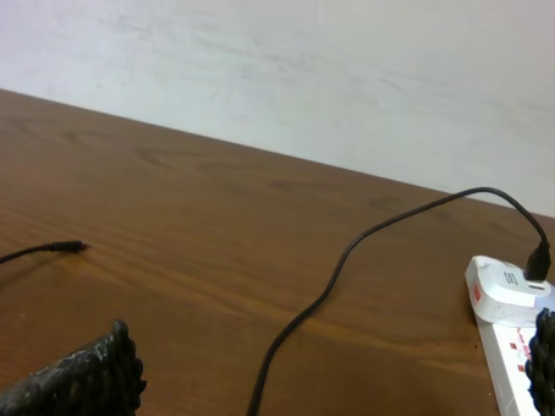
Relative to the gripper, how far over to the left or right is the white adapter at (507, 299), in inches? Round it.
6 in right
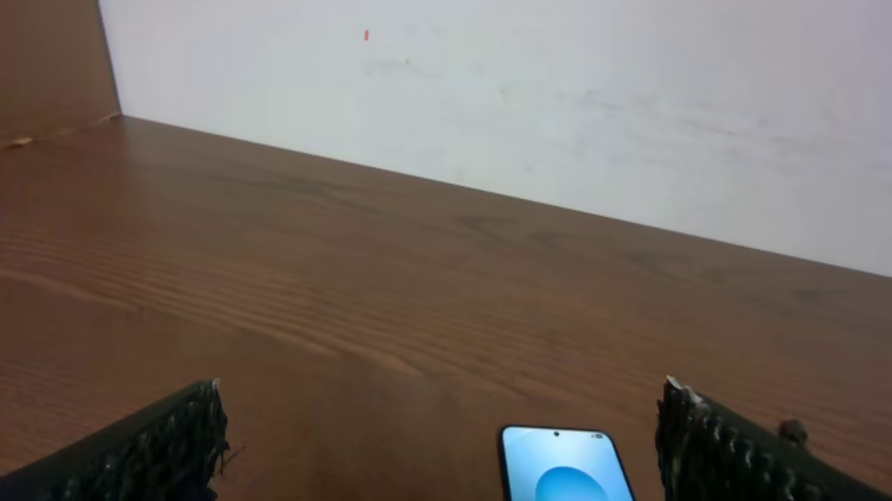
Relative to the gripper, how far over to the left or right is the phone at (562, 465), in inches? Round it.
3 in right
